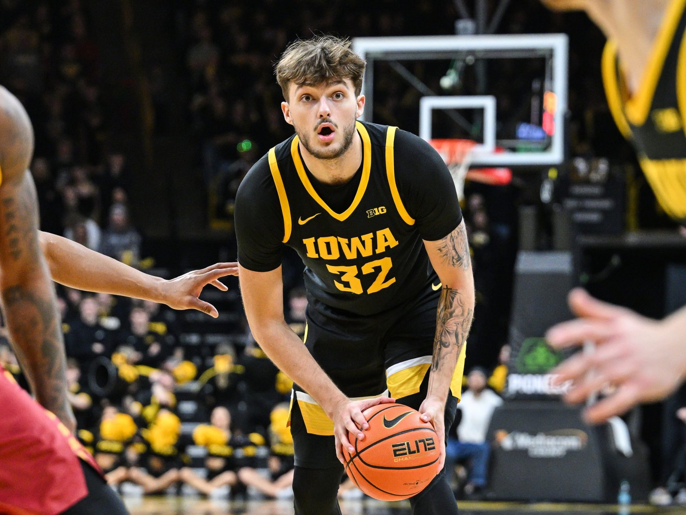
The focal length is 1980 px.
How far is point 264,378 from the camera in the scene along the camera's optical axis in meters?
24.2

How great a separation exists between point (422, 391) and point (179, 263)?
24.1 m

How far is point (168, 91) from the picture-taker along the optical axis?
36696 mm

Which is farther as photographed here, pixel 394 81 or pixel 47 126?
pixel 47 126

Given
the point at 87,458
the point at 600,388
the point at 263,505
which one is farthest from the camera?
the point at 263,505

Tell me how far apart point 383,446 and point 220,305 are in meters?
24.5

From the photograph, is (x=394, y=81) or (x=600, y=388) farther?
(x=394, y=81)

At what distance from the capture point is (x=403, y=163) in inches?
342

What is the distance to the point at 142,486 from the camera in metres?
23.7

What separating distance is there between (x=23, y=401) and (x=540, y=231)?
63.2 ft

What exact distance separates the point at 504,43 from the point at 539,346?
3469mm

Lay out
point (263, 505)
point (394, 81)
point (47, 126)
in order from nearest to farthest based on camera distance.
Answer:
point (263, 505) < point (394, 81) < point (47, 126)

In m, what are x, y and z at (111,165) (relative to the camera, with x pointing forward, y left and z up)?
(32.40, 3.78, 1.50)

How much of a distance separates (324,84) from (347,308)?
4.17 feet

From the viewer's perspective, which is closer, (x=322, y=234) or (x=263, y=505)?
(x=322, y=234)

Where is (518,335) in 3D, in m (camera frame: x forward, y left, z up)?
(22.62, -2.00, -0.89)

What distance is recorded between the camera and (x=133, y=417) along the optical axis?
24.3m

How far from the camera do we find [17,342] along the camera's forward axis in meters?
6.01

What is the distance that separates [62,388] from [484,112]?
1772 centimetres

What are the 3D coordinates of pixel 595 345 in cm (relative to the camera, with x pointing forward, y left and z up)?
(429, -55, -19)

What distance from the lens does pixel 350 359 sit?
9366 mm

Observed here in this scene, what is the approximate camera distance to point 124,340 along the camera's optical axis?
86.4ft

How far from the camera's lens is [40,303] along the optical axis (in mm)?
5996
